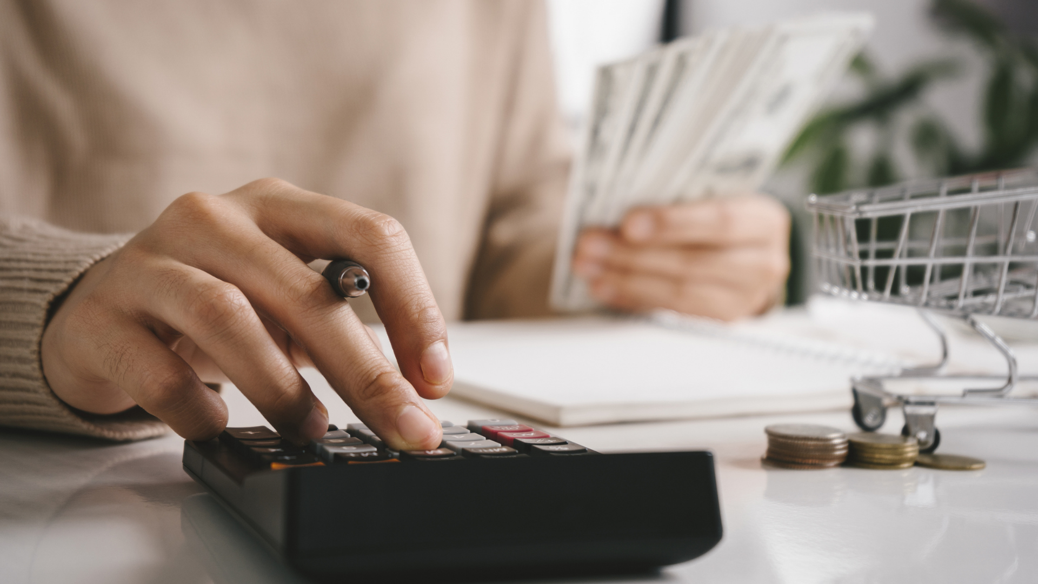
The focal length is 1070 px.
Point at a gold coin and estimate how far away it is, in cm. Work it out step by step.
Location: (804, 431)
Opposite edges: (764, 429), (845, 435)
Apparent size = √((845 - 764)² + (435 - 429)²) = 81 px
True size ≈ 2.9 cm
Distance = focal length · true size / apparent size = 1070 · 2.9 / 81 = 38.3 cm
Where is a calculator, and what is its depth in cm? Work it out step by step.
Location: (462, 502)
Opposite edges: (184, 469), (719, 515)
Apparent size = √((719 - 184)² + (515 - 469)²) = 537 px
True size ≈ 13.3 cm
Distance = focal length · true size / apparent size = 1070 · 13.3 / 537 = 26.5 cm
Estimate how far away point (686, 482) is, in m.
0.269
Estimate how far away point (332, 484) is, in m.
0.256
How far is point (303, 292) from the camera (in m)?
0.328
